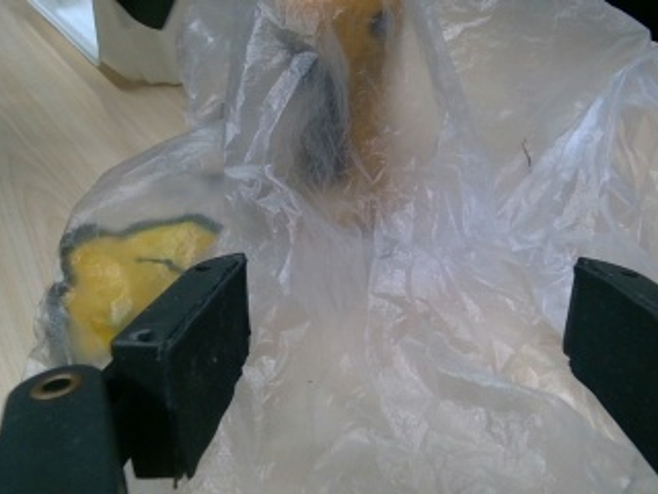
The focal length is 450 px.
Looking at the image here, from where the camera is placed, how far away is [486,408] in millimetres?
178

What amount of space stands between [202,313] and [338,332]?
14.1 centimetres

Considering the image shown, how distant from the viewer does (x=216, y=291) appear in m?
0.082

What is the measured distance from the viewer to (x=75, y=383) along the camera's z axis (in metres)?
0.063

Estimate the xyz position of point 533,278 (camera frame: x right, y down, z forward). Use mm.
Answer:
(105, 16, 221)

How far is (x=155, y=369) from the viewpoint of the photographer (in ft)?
0.214

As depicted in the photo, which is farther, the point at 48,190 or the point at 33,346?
the point at 48,190

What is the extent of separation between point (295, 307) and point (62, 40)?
16.96 inches

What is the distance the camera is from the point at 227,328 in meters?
0.087

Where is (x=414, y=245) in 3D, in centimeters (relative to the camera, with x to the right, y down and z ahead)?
(4.7, -0.1, 24.3)

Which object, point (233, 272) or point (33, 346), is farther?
point (33, 346)

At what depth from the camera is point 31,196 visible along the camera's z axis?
301 mm

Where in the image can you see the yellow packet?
(128, 268)

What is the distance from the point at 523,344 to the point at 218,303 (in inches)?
6.35

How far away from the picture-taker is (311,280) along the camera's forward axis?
231 millimetres

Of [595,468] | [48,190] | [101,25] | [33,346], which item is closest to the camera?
[595,468]

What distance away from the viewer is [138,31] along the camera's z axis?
0.347m
